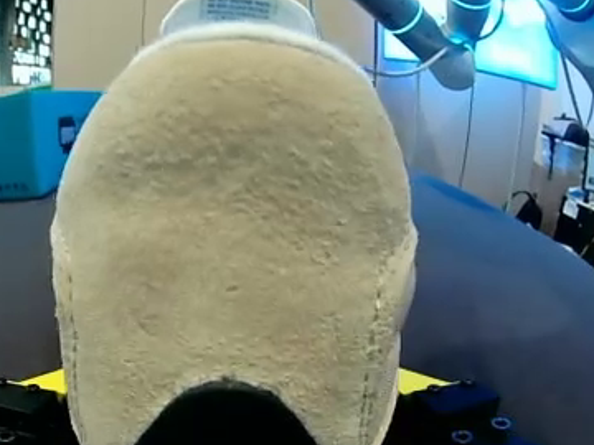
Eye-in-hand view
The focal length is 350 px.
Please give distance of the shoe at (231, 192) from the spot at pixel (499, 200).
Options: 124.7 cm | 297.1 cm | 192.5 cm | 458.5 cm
297.1 cm

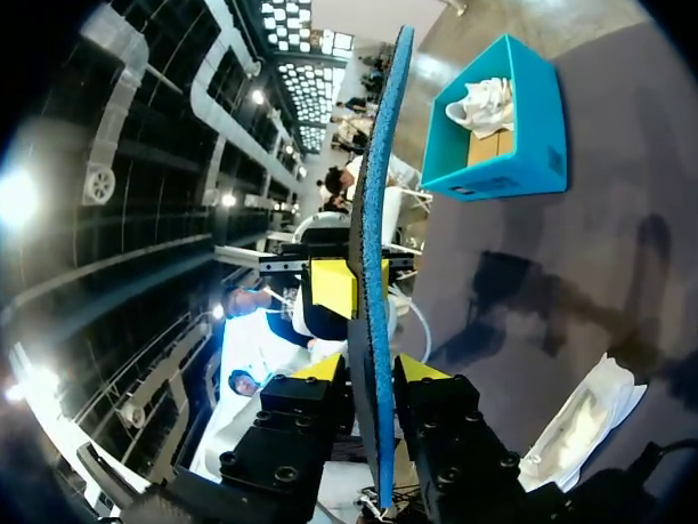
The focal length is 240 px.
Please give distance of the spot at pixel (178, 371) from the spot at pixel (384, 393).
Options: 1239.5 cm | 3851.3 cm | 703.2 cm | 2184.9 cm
703.2 cm

